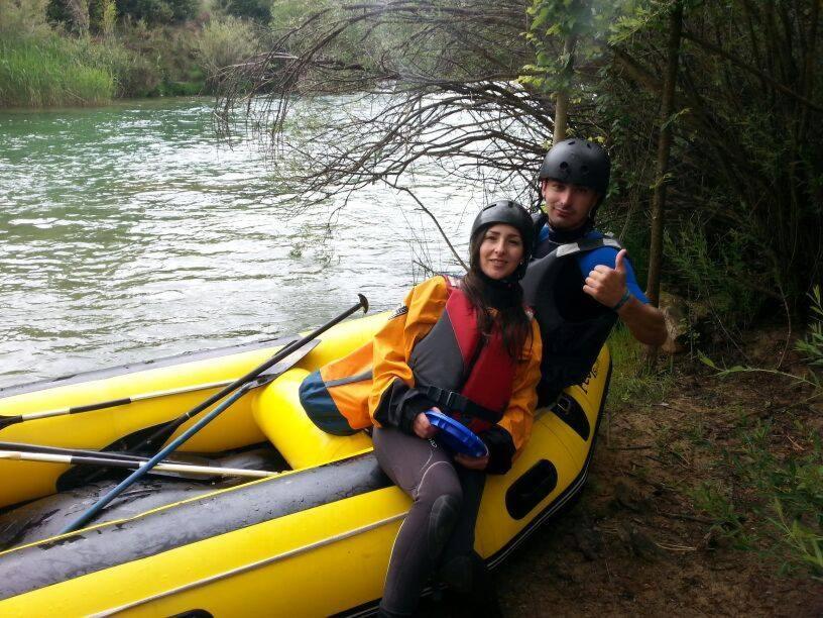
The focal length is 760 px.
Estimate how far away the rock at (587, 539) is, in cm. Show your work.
Endpoints: (589, 522), (589, 560)
Actual size: about 15.0 cm
Apparent size = 560 - 522 = 38 px
Depth = focal length * actual size / apparent size = 760 * 15.0 / 38 = 300.0 cm
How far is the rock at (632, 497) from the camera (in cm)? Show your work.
Endpoints: (616, 501), (649, 502)
Actual size: about 14.2 cm
Apparent size = sqrt((649 - 616)^2 + (502 - 501)^2) = 33 px
Depth = focal length * actual size / apparent size = 760 * 14.2 / 33 = 327.0 cm
